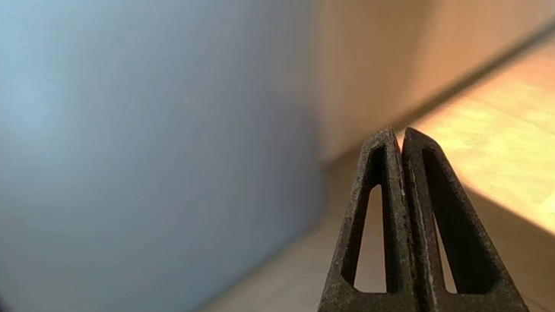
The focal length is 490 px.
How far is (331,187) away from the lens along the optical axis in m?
1.23

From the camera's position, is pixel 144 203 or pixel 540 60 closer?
pixel 144 203

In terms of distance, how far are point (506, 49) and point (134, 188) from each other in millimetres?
1282

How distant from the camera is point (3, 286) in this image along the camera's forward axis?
0.72 metres

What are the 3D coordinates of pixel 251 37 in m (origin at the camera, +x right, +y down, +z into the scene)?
(-0.038, -0.185, 0.783)

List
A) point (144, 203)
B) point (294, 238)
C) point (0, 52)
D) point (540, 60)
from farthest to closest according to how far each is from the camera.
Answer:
1. point (540, 60)
2. point (294, 238)
3. point (144, 203)
4. point (0, 52)

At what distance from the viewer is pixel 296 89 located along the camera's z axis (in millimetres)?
897

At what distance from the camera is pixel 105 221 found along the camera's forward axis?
77.1 cm

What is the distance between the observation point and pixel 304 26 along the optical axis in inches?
33.15

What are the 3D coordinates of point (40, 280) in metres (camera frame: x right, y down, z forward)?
(-0.328, 0.176, 0.749)

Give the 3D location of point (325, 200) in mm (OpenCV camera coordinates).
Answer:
(112, 101, 1111)

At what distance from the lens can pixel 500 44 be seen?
1483mm

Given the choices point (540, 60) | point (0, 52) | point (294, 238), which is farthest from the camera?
point (540, 60)

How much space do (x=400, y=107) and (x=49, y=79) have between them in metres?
0.89

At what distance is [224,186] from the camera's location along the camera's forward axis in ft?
2.92

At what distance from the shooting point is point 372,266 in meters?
1.02

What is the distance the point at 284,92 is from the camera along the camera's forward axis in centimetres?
88.2

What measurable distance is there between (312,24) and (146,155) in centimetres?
35.1

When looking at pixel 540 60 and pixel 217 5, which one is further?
pixel 540 60

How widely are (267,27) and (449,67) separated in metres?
0.75

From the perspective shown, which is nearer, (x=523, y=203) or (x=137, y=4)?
(x=137, y=4)

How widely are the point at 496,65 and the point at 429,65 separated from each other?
1.613 ft

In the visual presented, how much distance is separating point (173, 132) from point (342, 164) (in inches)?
23.32
